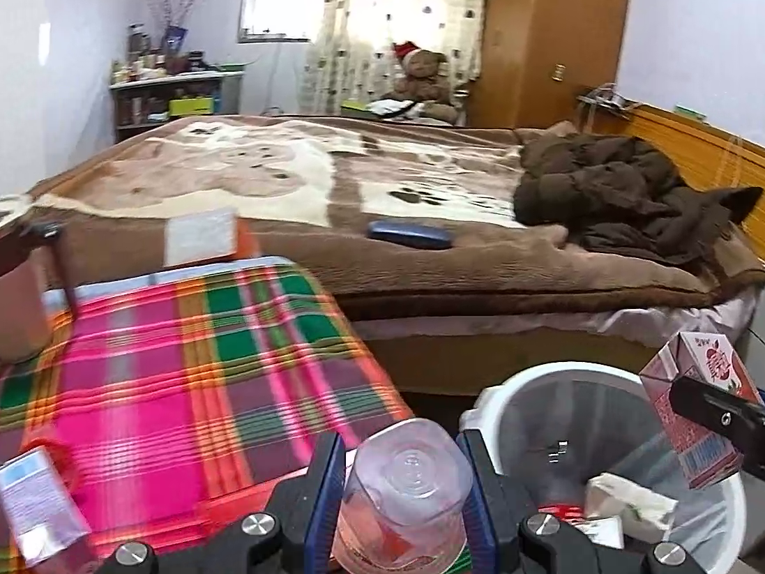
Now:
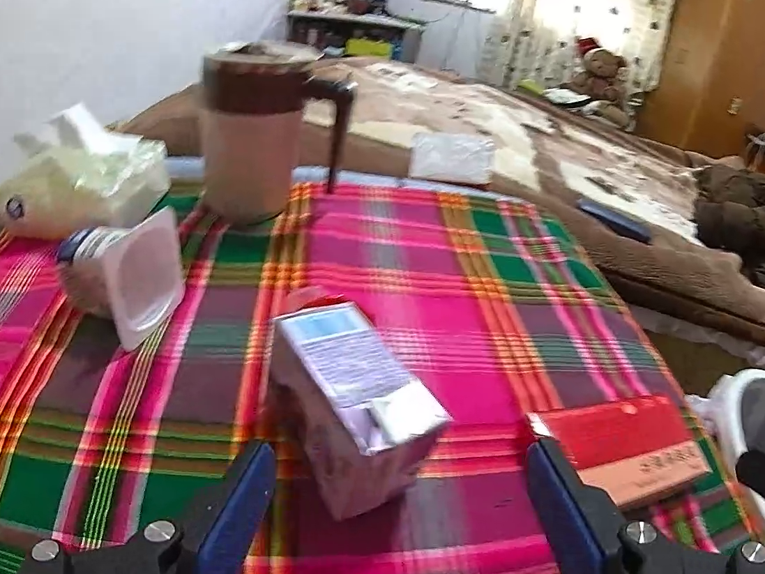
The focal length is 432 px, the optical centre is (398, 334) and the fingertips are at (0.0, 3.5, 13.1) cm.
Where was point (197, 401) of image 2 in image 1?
out of view
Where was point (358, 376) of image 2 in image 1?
[31, 509]
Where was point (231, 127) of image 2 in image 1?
out of view
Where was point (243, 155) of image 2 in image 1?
out of view
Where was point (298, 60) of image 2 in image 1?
[15, 217]
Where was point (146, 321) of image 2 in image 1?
out of view
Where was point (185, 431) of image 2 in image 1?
out of view
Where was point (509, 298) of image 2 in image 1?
[222, 380]
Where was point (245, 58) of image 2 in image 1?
out of view
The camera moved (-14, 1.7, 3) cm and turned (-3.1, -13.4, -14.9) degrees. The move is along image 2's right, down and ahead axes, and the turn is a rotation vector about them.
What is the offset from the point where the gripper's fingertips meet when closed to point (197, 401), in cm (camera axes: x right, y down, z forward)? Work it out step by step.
Match in image 1: out of view, so can't triangulate
Estimated depth ≈ 18.6 cm
Right of the camera ≈ -9.5 cm
Down from the camera ≈ 3.1 cm
Offset = (right, down, depth) − fingertips = (-9.5, 3.1, 18.6) − (0.0, 3.5, 13.1) = (-9.5, -0.4, 5.5) cm
Between the fingers? no
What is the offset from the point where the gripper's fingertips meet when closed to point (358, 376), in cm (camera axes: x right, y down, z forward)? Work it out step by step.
Match in image 1: (31, 509)
Lens distortion: too large to triangulate
Estimated depth ≈ 14.9 cm
Right of the camera = (x − centre x) × depth / focal length = (358 − 398) × 14.9 / 432 = -1.4 cm
Down from the camera = (y − centre y) × depth / focal length = (376 − 334) × 14.9 / 432 = 1.4 cm
Offset = (right, down, depth) − fingertips = (-1.4, 1.4, 14.9) − (0.0, 3.5, 13.1) = (-1.4, -2.1, 1.8) cm
Between the fingers? no
